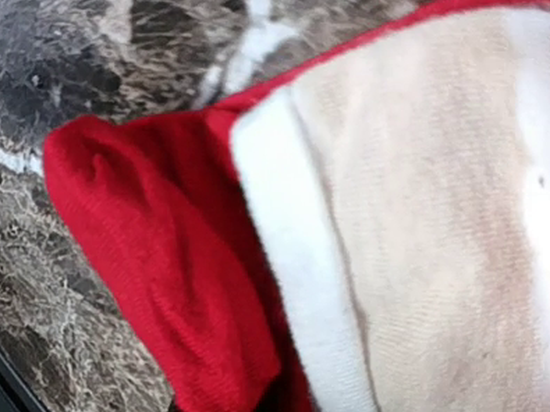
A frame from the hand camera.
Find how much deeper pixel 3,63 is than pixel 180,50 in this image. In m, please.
approx. 0.032 m
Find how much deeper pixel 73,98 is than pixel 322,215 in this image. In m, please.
approx. 0.049 m
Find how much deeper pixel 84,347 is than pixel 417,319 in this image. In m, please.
approx. 0.063 m
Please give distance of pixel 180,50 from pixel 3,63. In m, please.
approx. 0.074 m
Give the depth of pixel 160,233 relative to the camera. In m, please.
approx. 0.067 m
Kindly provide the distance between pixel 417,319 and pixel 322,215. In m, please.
approx. 0.019 m
